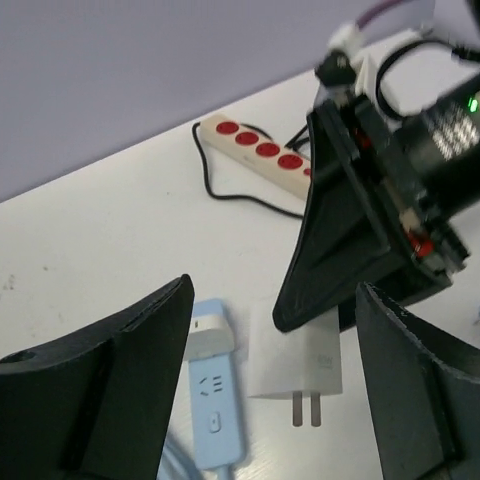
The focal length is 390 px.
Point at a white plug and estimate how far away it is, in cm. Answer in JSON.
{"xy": [294, 365], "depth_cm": 20.1}
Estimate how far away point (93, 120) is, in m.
0.618
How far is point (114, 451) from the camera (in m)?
0.086
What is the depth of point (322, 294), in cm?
19.4
